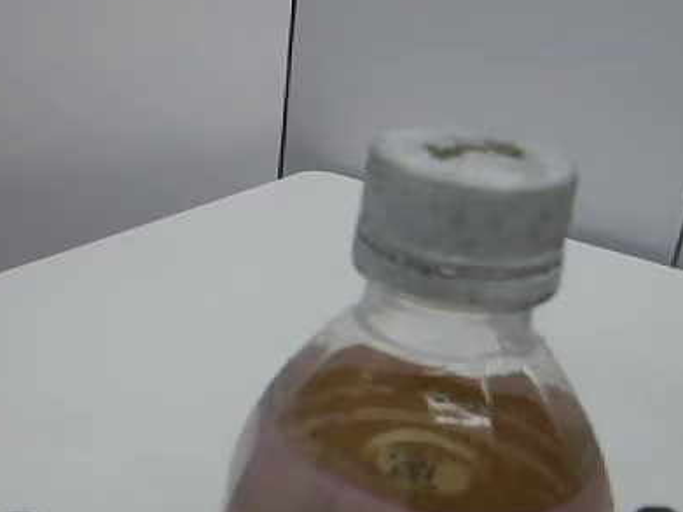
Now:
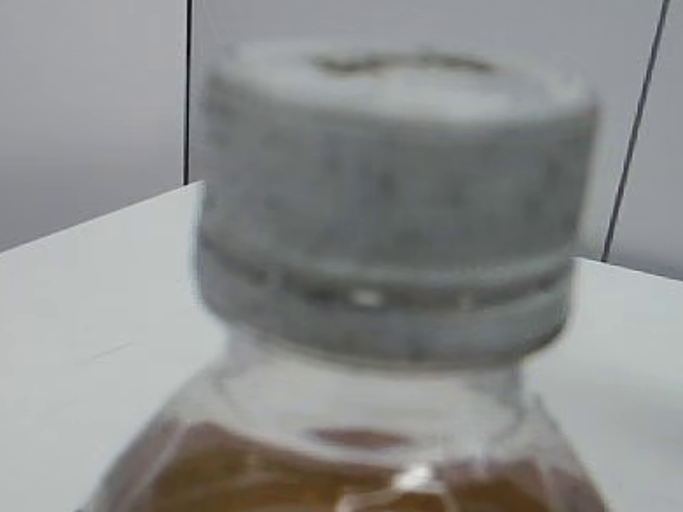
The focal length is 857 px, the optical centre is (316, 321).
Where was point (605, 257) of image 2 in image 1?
[674, 262]
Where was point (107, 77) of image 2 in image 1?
[219, 77]
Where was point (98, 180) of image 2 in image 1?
[205, 171]
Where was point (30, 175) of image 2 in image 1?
[147, 164]
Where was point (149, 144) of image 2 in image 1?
[252, 138]
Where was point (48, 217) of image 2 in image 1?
[160, 202]
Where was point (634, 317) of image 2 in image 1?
out of view
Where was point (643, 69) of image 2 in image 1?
out of view
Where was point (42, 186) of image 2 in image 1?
[157, 174]
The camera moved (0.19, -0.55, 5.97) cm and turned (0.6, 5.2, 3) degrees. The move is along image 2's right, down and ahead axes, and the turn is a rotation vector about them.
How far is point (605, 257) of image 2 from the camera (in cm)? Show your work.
Match in image 1: (674, 262)
Lens distortion: small
Corrected for the turn = (674, 262) rotated by (-0.6, -5.2, -3) degrees = (582, 257)
Parallax in x = 582 − 605 = -23 px
Pixels from centre = 582 − 316 = 266 px
Depth = (focal length × move right − pixels from centre × move ahead) ÷ parallax = (857 × 0.19 − 266 × 5.97) ÷ (-23) = (162.83 − 1588.02) ÷ (-23) = -1425.19 ÷ (-23) = 62.0 cm
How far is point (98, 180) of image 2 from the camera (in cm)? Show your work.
Match in image 1: (205, 171)
Lens distortion: small
Corrected for the turn = (205, 171) rotated by (-0.6, -5.2, -3) degrees = (117, 186)
Parallax in x = 117 − 98 = 19 px
Pixels from centre = 117 − 316 = -199 px
Depth = (focal length × move right − pixels from centre × move ahead) ÷ parallax = (857 × 0.19 − (-199) × 5.97) ÷ 19 = (162.83 − (-1188.03)) ÷ 19 = 1350.86 ÷ 19 = 71.1 cm
